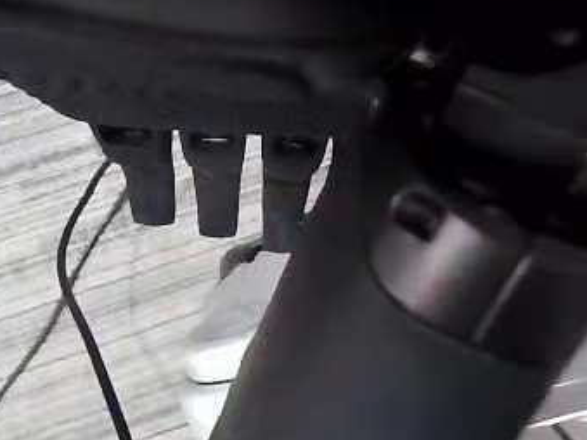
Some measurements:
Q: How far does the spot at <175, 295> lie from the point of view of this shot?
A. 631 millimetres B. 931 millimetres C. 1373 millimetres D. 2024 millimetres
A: A
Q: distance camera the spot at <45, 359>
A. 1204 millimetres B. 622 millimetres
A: B
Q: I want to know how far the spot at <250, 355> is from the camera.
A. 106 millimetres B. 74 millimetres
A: A
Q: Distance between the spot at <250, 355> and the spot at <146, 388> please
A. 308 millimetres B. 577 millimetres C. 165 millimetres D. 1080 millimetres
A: B
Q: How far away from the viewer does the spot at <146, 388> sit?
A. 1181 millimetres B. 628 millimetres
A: B
